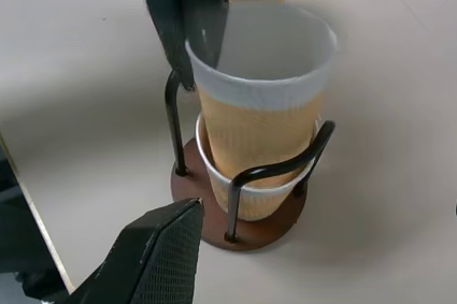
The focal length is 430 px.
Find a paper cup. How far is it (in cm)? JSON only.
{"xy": [261, 96], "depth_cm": 18.0}
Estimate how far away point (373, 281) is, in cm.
31.3
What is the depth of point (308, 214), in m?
0.32
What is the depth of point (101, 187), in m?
0.31
